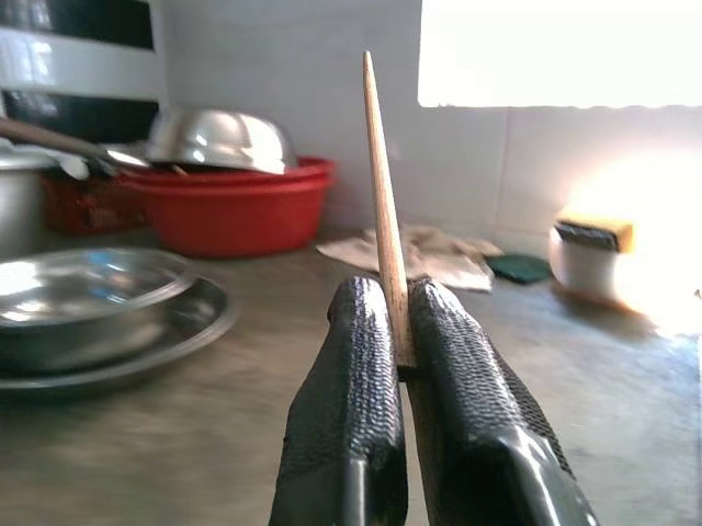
Work out how far the spot at (584, 372) is from the camera's viewpoint. Measure in metres. Format: JSON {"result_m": 0.31}
between the spot at (641, 169) and the spot at (216, 452) which is further from camera
Format: JSON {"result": "spot at (641, 169)"}
How far does the spot at (675, 462) lie from the point of view of this shot? Measure in metres. Format: JSON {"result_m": 0.23}
closest to cam between the spot at (582, 266) and the spot at (91, 393)? Format: JSON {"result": "spot at (91, 393)"}
i need the depth for the spot at (674, 486)
Measure in metres. Format: JSON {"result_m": 0.22}
